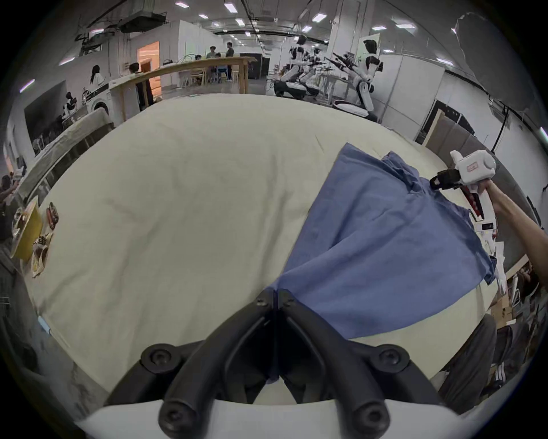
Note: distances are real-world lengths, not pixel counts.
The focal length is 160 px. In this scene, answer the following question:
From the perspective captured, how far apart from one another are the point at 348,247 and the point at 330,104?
13.329ft

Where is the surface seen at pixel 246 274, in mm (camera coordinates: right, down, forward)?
(-26, 52, 148)

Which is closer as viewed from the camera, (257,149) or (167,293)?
(167,293)

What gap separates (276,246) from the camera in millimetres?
171

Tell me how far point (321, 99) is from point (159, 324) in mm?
4626

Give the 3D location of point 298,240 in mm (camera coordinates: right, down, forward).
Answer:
(27, 23, 178)

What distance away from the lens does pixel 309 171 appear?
269 millimetres

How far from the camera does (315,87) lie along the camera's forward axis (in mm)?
3435

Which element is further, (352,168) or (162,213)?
(352,168)

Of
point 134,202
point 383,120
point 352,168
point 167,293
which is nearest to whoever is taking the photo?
point 167,293

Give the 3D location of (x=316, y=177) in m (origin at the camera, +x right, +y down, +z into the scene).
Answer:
(0.070, -0.072, 0.260)

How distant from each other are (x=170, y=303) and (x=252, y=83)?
658.4 cm

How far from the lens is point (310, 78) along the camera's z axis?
3.369 metres

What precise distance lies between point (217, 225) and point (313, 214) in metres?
0.119

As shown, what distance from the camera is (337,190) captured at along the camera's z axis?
24.2cm

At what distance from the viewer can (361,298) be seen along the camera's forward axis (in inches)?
5.65

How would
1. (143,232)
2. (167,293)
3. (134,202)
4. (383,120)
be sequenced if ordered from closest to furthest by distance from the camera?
1. (167,293)
2. (143,232)
3. (134,202)
4. (383,120)

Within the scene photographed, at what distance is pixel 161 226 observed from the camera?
167 mm

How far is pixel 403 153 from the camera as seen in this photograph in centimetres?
49.0

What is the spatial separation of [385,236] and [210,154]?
320 millimetres

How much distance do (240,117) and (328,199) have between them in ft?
1.308

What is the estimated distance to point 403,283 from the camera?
156 millimetres

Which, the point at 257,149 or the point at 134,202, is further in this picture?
the point at 257,149
